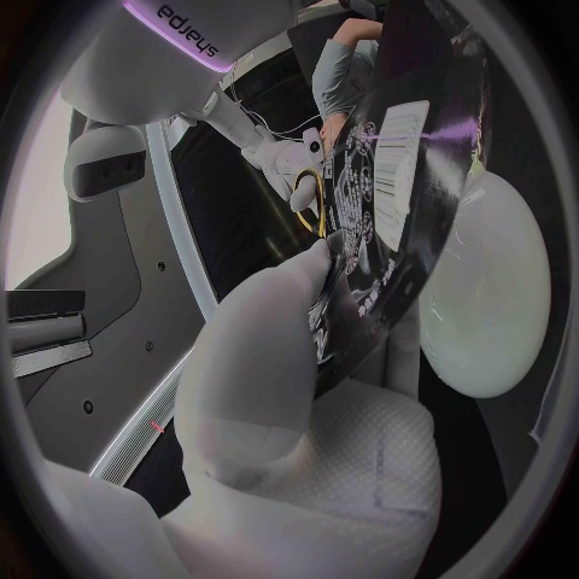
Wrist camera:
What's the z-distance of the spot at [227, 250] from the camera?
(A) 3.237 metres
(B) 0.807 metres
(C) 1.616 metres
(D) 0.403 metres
(C) 1.616 metres
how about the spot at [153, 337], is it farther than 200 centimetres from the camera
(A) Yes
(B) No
(B) No
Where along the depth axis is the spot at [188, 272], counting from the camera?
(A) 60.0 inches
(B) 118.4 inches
(A) 60.0 inches
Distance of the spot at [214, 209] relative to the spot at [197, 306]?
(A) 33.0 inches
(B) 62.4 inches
(A) 33.0 inches
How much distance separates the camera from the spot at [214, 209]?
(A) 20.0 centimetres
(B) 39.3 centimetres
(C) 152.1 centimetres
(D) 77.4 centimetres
(C) 152.1 centimetres
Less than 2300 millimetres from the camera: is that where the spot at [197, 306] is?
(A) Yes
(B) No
(A) Yes
